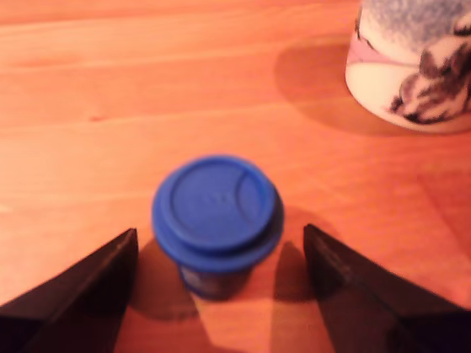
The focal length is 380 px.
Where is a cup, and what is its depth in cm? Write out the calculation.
Pixel: (219, 209)
Edges: (168, 256), (273, 186)
Span in pixels = √((273 − 168)² + (256 − 186)²) = 126 px
Physical span ≈ 3.4 cm
Distance from the camera = focal length × physical span / span in pixels = 380 × 3.4 / 126 = 10.3 cm
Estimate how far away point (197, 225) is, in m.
0.099
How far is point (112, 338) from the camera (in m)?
0.104
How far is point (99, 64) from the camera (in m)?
0.214
